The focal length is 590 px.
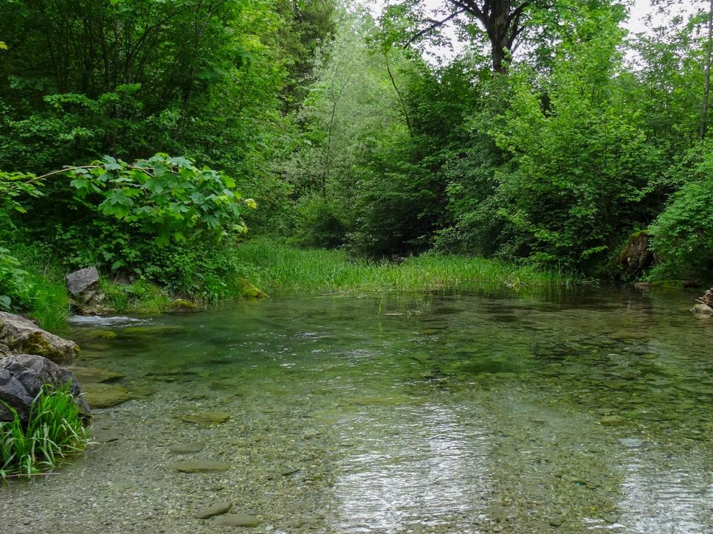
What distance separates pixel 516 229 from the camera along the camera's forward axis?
57.0ft

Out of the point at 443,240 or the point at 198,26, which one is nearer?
the point at 198,26

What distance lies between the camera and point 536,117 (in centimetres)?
1516

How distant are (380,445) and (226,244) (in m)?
11.6

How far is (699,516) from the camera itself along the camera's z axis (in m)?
2.87

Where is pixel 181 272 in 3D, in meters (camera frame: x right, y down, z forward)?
(-3.33, 0.09, 11.94)

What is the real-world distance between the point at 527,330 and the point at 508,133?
10.4 meters

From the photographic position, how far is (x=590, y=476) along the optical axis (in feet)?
11.3

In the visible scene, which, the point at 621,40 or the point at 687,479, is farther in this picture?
the point at 621,40

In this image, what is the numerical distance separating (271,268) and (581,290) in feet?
25.5

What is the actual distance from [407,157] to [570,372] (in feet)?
58.7

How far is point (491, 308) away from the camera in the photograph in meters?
10.8

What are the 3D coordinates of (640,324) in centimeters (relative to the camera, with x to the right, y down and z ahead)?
(433, 87, 853)

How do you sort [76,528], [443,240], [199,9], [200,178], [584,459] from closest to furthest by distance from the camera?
[76,528] < [584,459] < [200,178] < [199,9] < [443,240]

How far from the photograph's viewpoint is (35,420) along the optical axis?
4007mm

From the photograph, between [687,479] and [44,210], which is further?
[44,210]

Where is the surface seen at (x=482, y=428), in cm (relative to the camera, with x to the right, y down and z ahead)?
(95, 121, 436)

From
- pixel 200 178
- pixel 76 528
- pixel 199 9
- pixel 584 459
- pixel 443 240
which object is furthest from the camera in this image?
pixel 443 240

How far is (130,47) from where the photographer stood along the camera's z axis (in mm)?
11703

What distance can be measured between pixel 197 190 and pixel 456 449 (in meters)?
2.86

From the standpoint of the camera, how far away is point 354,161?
26.4 meters

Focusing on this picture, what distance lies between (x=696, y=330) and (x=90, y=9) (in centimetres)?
1166

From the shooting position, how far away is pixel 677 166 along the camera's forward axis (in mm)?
13349
